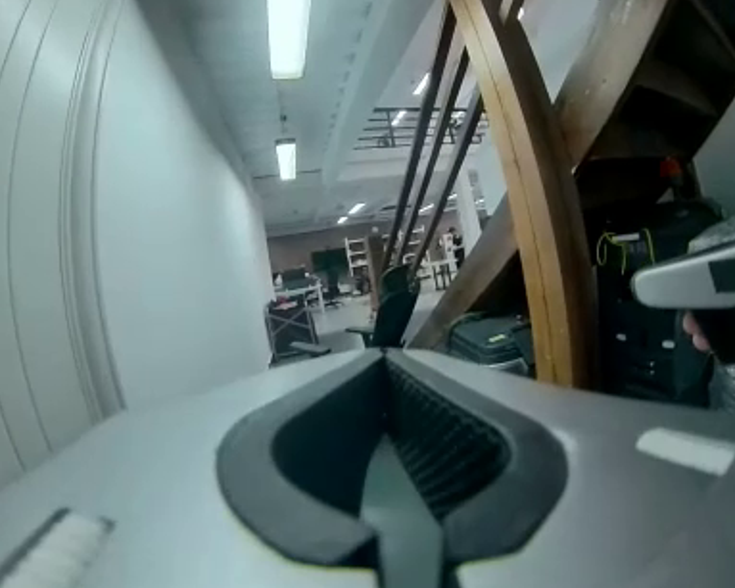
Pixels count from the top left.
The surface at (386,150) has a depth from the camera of 11.0 ft.
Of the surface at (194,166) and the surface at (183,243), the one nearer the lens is the surface at (183,243).
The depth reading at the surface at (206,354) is 4.3 ft.
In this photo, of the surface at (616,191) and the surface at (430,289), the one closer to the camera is the surface at (616,191).
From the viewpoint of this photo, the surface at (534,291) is 2.6 ft away.
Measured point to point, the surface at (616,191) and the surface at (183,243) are 6.2 ft apart.
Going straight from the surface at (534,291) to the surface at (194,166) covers 5.6 ft.
